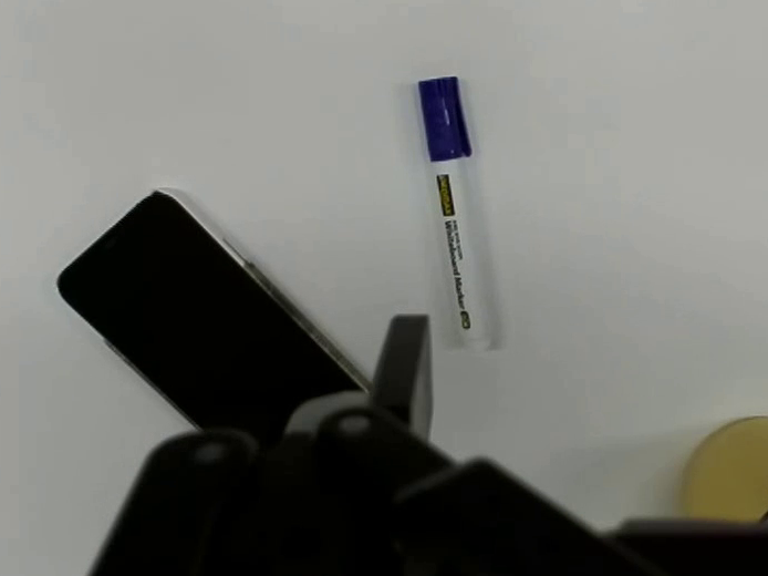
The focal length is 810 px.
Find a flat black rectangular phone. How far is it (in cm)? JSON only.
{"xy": [198, 314], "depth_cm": 38.0}
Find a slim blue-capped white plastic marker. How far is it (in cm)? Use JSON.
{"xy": [456, 217], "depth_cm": 37.8}
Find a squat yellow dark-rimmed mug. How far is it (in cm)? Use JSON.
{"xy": [753, 468], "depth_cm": 37.8}
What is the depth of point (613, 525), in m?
0.43
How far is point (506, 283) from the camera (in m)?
0.40
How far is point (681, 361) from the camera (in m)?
0.42
